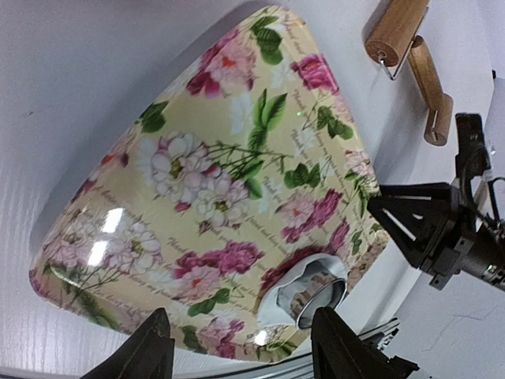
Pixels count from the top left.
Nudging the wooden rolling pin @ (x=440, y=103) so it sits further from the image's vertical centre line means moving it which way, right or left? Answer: right
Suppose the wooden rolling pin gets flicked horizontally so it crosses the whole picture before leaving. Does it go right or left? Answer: left
